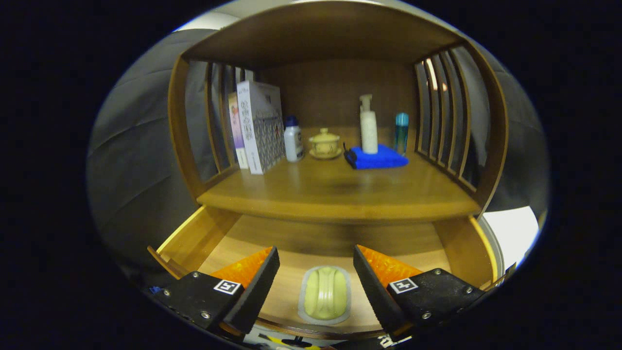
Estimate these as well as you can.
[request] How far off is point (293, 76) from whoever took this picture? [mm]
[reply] 401 millimetres
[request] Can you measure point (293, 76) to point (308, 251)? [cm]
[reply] 55.0 centimetres
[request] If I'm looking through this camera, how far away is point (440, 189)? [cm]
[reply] 22.7 centimetres
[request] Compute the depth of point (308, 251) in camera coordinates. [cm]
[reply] 26.0 centimetres
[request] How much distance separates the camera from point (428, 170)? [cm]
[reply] 30.8 centimetres
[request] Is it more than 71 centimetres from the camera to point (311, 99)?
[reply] no
